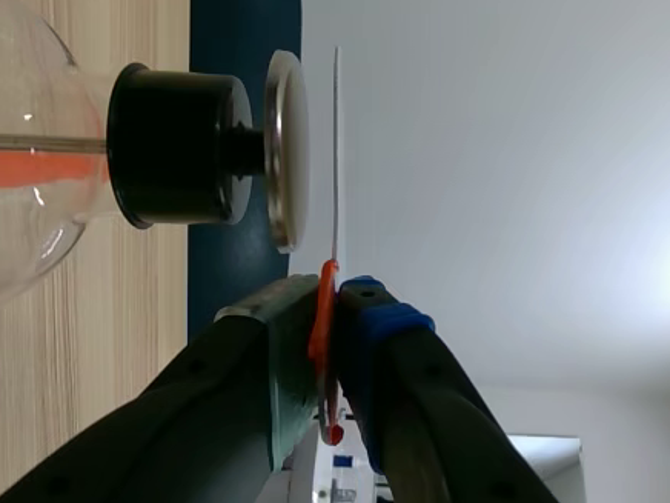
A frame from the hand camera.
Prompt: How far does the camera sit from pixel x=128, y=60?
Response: It's 427mm away.

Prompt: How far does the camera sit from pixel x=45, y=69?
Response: It's 140mm away.

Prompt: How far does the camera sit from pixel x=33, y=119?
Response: It's 135mm away.

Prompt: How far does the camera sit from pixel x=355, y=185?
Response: It's 1461mm away.

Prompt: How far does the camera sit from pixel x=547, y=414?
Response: It's 2427mm away.

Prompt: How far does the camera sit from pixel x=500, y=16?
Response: It's 1024mm away.

